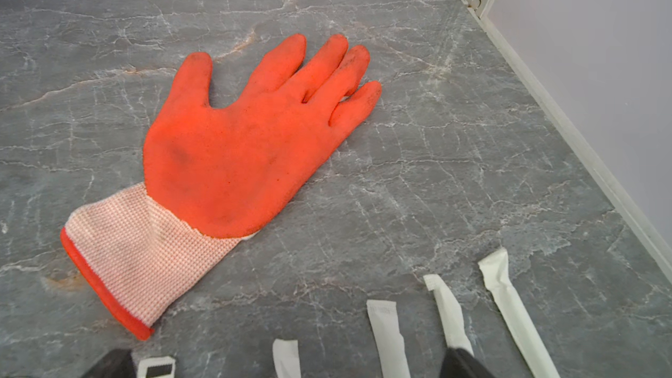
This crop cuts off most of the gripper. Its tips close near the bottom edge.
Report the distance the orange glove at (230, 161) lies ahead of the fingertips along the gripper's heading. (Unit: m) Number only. 0.118
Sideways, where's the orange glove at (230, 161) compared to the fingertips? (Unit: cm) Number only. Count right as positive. -3.2
